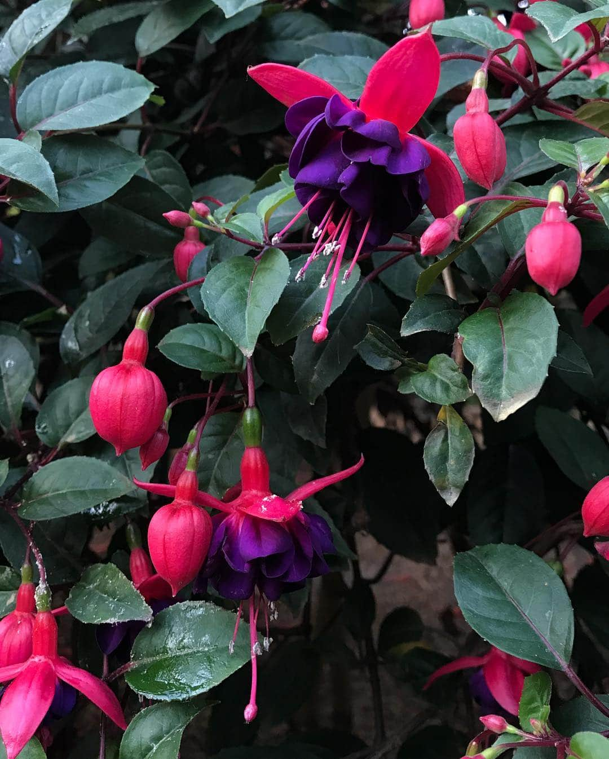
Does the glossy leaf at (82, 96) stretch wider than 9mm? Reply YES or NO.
YES.

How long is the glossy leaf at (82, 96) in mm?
47

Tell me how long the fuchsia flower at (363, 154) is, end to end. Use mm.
77

